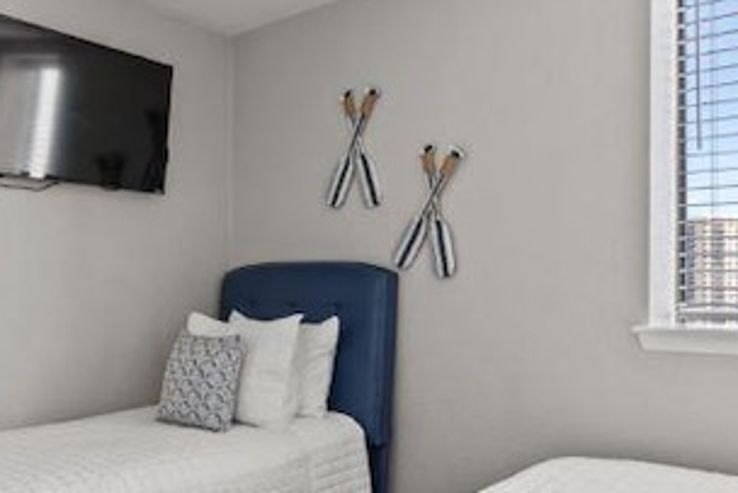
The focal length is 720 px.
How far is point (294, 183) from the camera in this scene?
3.49 meters

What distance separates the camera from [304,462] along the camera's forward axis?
2589 mm

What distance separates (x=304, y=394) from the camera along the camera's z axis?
9.65ft

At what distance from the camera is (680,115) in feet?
8.48

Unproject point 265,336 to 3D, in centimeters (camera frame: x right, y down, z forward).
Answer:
(-43, 37, 290)

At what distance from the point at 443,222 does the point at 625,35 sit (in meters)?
0.92

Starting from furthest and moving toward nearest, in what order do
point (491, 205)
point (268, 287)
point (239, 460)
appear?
point (268, 287), point (491, 205), point (239, 460)

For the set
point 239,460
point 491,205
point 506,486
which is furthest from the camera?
point 491,205

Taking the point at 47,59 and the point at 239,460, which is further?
the point at 47,59

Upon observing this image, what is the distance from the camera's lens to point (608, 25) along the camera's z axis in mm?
2622

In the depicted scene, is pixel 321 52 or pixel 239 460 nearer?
pixel 239 460

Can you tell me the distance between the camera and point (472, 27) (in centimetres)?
295

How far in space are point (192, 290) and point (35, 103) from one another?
45.8 inches

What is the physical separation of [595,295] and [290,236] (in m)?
1.51

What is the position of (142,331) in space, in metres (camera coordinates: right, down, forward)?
(-1.07, 0.41, 3.33)

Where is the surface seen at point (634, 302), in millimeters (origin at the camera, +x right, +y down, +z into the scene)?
(898, 198, 2493)

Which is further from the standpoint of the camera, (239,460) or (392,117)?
(392,117)

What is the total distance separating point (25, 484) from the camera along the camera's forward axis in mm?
1928

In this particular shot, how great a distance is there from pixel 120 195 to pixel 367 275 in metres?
1.20

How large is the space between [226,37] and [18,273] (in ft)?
5.46

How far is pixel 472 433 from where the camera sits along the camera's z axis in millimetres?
2820

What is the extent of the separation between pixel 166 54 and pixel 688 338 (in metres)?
2.61

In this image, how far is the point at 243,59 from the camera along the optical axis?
378cm
